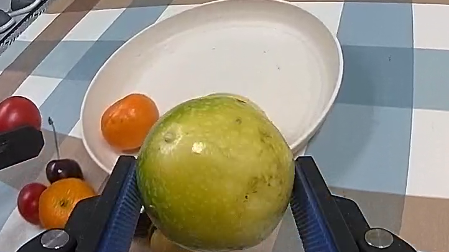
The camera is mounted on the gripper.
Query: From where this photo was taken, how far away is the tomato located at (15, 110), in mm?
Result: Close to 175 millimeters.
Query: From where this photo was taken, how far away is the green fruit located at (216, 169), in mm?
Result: Close to 96 millimeters.
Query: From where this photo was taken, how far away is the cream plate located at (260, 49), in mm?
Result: Close to 402 millimeters.
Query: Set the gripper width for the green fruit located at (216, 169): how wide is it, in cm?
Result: Maybe 4.5 centimeters.
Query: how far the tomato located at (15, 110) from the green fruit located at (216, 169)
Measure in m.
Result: Around 0.129 meters.
